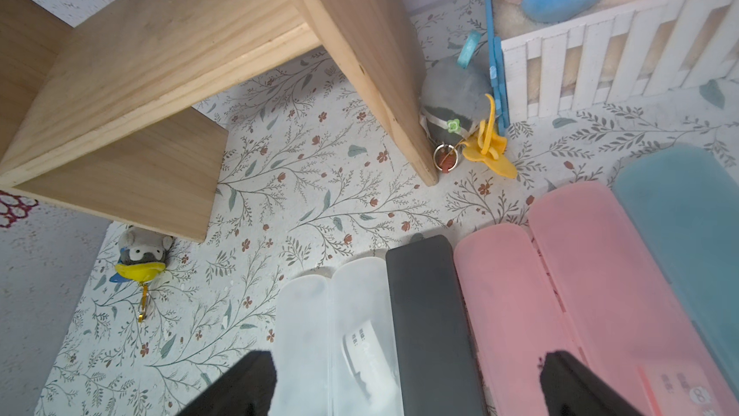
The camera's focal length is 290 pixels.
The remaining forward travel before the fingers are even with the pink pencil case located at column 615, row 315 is 11 centimeters.
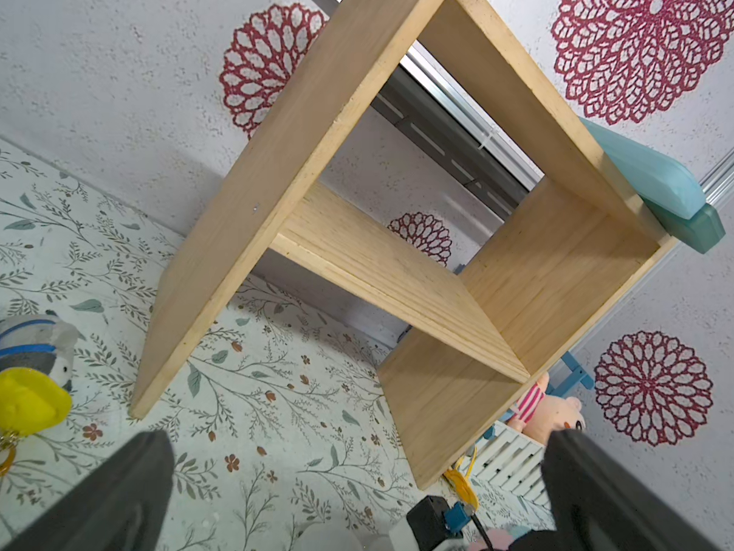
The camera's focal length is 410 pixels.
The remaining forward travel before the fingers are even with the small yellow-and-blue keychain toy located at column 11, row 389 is 14 centimeters.
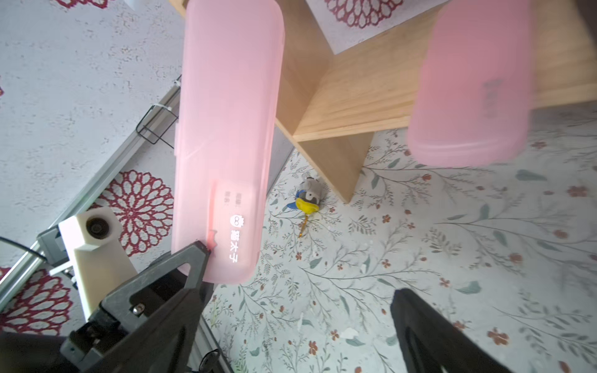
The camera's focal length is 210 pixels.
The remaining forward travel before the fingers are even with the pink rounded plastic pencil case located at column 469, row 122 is 9 centimeters.
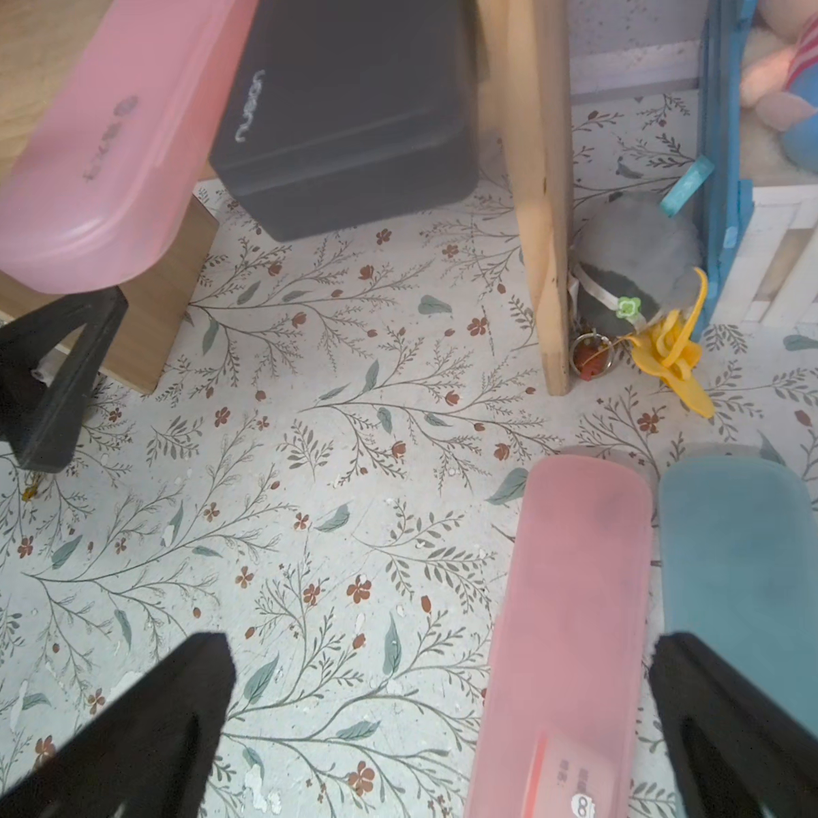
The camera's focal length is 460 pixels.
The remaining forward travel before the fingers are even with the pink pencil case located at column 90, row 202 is 9 centimeters.
